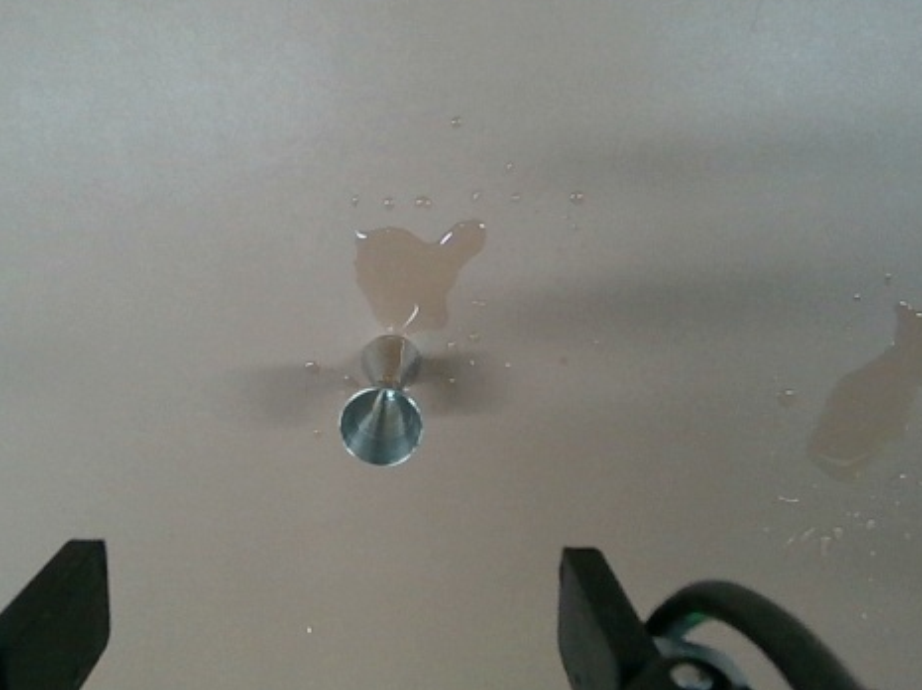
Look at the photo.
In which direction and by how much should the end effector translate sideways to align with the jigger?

Roughly 0.008 m to the right for the jigger.

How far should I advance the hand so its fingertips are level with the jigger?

0.279 m along the approach axis.

